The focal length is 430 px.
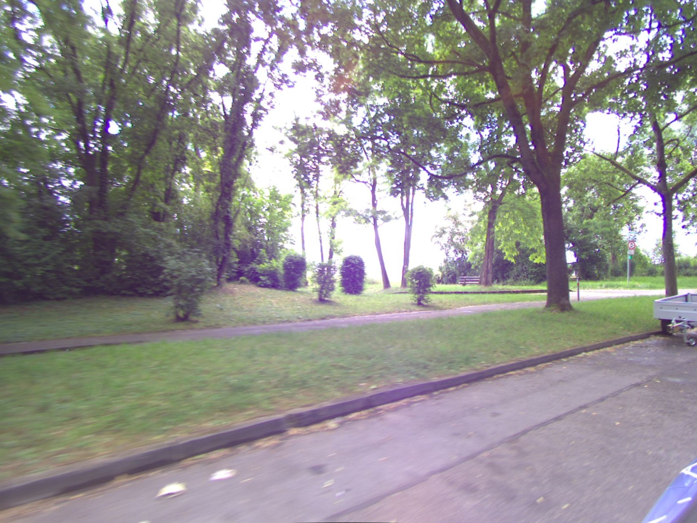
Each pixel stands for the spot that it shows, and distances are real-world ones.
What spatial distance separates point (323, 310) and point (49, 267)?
785 centimetres

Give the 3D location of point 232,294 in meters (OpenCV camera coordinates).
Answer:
(-4.19, 1.15, 15.73)

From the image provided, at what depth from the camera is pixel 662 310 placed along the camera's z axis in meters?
8.97

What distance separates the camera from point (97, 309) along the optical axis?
38.1ft

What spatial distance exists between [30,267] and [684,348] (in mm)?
15024

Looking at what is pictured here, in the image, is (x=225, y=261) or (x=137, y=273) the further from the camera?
(x=225, y=261)

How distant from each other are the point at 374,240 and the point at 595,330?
24.0 metres

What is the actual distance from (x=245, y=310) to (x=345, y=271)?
765 centimetres

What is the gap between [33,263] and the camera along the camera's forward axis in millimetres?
11849

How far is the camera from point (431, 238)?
50923 millimetres

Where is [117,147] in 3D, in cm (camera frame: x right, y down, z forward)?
(-721, -342, 1350)

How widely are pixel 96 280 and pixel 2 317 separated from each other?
318 centimetres

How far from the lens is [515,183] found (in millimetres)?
15226

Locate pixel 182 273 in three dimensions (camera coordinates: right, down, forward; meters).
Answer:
(-4.12, 0.28, 10.76)

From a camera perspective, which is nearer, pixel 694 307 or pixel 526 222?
pixel 694 307

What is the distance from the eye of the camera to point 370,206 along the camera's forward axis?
30136 mm

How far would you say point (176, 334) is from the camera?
8.92 m

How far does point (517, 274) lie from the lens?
1544 inches

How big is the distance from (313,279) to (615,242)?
30064 millimetres

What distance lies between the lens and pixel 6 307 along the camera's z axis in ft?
35.6

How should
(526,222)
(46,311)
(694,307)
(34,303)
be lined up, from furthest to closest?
(526,222) > (34,303) > (46,311) > (694,307)

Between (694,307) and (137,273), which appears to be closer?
(694,307)

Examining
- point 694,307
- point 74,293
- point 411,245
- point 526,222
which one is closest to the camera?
point 694,307
